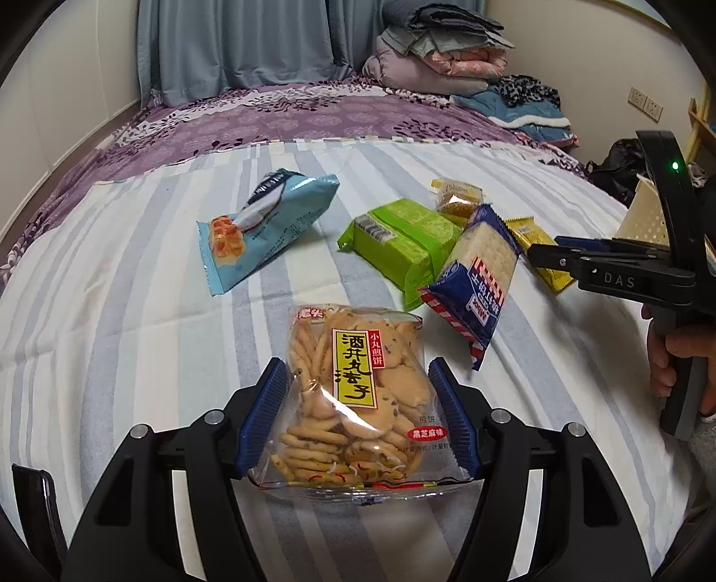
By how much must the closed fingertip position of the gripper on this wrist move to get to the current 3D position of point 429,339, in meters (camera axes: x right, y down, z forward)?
(0.043, -0.009, 0.022)

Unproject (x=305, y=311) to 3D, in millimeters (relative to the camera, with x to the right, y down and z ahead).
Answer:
(-22, 8, 122)

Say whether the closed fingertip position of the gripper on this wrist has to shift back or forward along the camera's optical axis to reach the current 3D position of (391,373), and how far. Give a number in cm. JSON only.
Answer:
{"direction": "back", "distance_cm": 3.2}

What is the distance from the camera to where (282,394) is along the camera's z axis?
0.318 feet

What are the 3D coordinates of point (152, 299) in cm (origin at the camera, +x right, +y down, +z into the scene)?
(-14.4, 0.4, 15.8)

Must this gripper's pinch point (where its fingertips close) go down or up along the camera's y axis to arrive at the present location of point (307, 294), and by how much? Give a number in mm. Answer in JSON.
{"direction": "up", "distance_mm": 34}

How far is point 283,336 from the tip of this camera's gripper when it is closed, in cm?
4.4

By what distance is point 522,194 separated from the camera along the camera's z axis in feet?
0.95

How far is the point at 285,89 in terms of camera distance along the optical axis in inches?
36.14

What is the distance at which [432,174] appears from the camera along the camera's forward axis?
0.29 meters

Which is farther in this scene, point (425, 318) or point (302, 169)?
point (302, 169)

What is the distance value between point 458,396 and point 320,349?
5.4cm

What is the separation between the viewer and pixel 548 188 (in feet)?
1.06

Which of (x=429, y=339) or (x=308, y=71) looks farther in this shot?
(x=308, y=71)

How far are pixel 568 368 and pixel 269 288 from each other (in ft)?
0.68

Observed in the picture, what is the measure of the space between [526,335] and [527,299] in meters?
0.03

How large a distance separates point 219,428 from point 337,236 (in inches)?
6.37

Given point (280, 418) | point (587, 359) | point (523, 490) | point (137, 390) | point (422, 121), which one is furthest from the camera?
point (422, 121)

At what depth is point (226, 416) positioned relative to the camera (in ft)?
0.24

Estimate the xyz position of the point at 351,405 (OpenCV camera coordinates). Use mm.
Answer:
(-1, 37, 87)

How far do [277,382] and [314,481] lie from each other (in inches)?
1.54

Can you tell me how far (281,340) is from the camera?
0.15 metres

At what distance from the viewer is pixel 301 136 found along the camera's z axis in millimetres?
545

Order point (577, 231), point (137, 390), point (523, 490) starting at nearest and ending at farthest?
point (523, 490), point (137, 390), point (577, 231)

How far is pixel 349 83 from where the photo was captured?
3.305 feet

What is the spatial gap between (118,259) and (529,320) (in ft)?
1.13

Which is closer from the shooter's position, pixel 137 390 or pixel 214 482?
pixel 214 482
